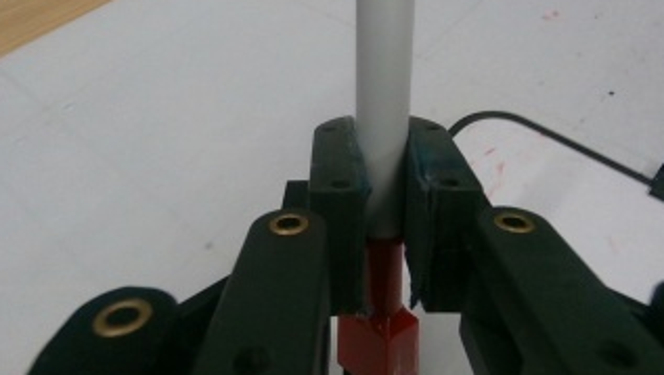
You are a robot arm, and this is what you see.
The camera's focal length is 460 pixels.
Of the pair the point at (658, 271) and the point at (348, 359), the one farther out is the point at (658, 271).
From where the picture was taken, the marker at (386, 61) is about 81 millimetres away.
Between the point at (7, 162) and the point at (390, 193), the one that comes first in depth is the point at (390, 193).
